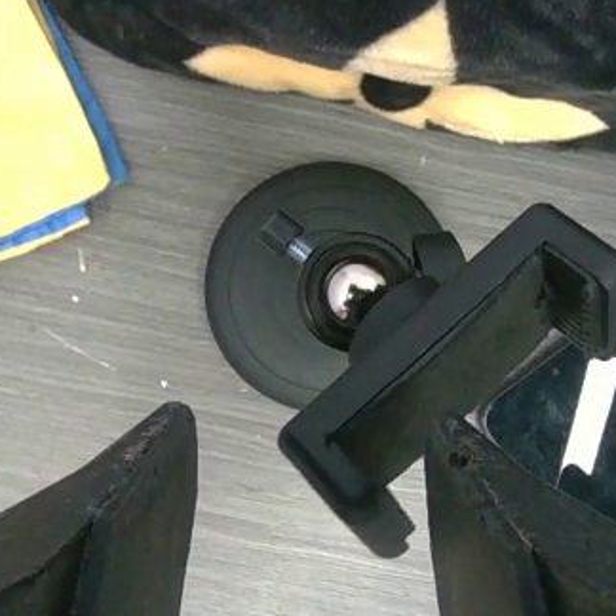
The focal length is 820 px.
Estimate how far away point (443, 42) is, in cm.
26.7
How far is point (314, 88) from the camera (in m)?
0.351
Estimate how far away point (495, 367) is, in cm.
17.2
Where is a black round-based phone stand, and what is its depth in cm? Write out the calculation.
Position in the image: (312, 242)
Endpoints: (232, 366), (374, 171)
Size in the image = √((374 - 232)² + (366 - 171)²) = 241 px
Real size ≈ 10.7 cm
Depth = focal length × real size / size in the image = 820 × 10.7 / 241 = 36.4 cm
